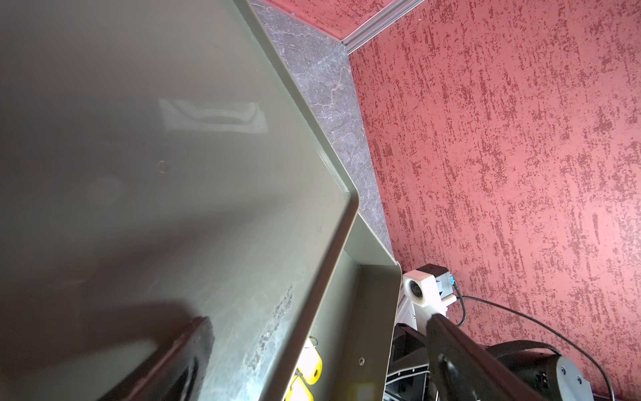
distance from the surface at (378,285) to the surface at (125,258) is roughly 0.270 metres
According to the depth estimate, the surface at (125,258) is 0.081 metres from the camera.
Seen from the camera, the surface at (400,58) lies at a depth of 0.652 metres.
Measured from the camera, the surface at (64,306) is 0.069 metres away.
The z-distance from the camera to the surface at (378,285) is 0.291 metres.
